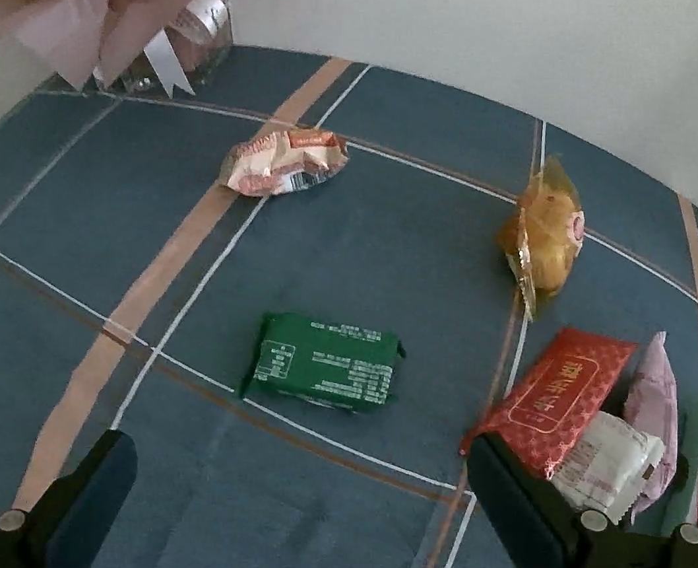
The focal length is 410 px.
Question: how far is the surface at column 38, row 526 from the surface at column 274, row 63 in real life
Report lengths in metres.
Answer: 0.469 metres.

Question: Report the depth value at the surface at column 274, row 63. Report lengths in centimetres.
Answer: 41.1 centimetres.

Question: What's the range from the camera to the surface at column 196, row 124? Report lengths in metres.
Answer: 0.342 metres.

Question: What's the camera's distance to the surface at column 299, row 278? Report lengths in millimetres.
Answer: 257 millimetres.

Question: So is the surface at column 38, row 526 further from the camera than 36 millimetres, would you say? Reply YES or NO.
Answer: YES.

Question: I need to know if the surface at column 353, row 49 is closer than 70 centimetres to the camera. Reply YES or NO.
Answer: YES.

